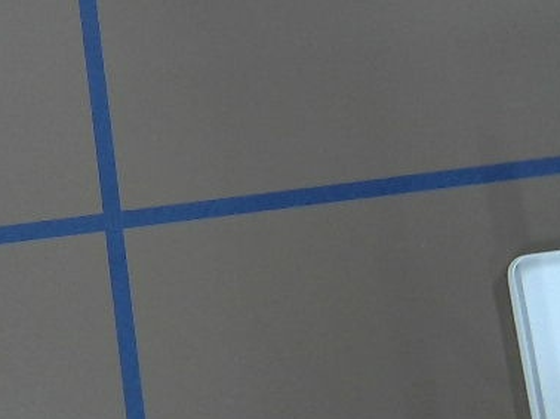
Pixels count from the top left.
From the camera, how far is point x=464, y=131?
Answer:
Point x=464, y=131 appears at a camera distance of 0.389 m.
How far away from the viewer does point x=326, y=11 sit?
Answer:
Point x=326, y=11 appears at a camera distance of 0.390 m.
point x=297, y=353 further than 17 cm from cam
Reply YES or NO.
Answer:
YES
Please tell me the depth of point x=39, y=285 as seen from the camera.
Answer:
The range from the camera to point x=39, y=285 is 0.377 m.
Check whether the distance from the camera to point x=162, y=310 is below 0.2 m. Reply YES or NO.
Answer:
NO
